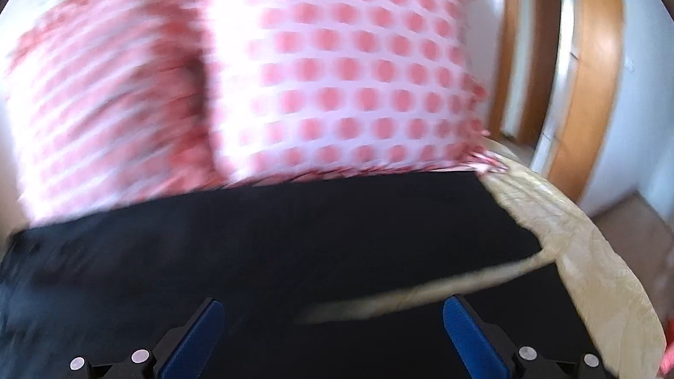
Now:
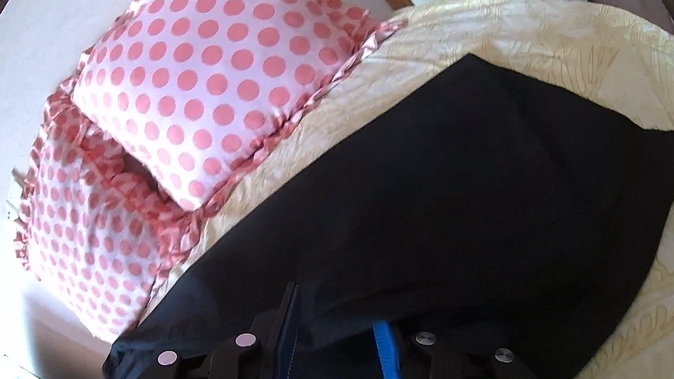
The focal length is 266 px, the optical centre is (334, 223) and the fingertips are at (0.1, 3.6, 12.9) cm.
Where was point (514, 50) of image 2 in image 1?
[572, 272]
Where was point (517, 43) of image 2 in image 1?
[575, 269]
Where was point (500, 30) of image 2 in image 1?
[569, 245]
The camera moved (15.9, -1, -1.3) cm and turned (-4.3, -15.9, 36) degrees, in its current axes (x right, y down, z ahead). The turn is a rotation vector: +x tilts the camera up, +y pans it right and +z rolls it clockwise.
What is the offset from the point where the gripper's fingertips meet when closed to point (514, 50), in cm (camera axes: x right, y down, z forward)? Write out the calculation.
In image 1: (572, 272)
Lens distortion: too large to triangulate
Depth: about 13.8 cm
Right of the camera: about 14.2 cm
Down from the camera: about -13.6 cm
From the fingertips = (right, down, depth) - fingertips = (14.2, -13.6, 13.8) - (0.1, 3.6, 12.9) = (14.1, -17.2, 0.9) cm
If I closed now, would that point be between the fingertips? no
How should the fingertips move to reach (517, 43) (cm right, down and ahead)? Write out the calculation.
In image 1: (575, 269)
Lens distortion: too large to triangulate
Depth: about 13.8 cm
Right of the camera: about 14.8 cm
Down from the camera: about -14.5 cm
From the fingertips = (right, down, depth) - fingertips = (14.8, -14.5, 13.8) - (0.1, 3.6, 12.9) = (14.7, -18.1, 0.9) cm
If I closed now, would that point be between the fingertips? no
